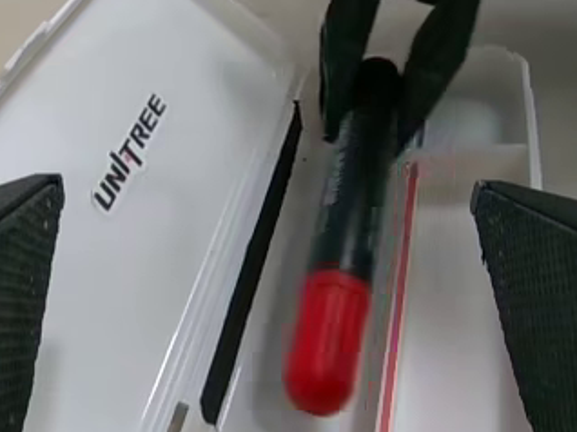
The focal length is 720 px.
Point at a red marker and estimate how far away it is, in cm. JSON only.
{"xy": [322, 367], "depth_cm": 17.6}
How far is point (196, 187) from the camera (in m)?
0.232
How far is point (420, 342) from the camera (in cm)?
19.9
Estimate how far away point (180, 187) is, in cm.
22.7
